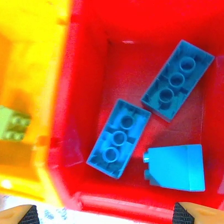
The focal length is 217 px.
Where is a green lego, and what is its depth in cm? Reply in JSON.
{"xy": [10, 123], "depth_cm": 21.0}
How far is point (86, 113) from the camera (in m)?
0.180
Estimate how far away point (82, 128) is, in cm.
17.7
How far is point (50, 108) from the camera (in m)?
0.150
